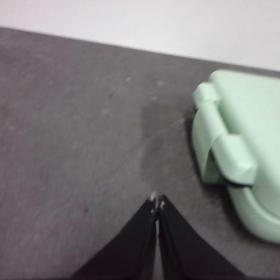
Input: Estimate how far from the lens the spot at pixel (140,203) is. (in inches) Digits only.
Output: 10.9
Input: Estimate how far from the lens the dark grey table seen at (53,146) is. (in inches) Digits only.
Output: 13.0
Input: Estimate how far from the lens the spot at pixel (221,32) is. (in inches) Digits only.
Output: 26.3
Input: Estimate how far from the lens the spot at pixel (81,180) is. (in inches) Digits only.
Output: 11.5
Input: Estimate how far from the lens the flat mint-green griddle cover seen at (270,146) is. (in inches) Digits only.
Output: 9.3
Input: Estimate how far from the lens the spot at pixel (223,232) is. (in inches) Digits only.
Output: 10.2
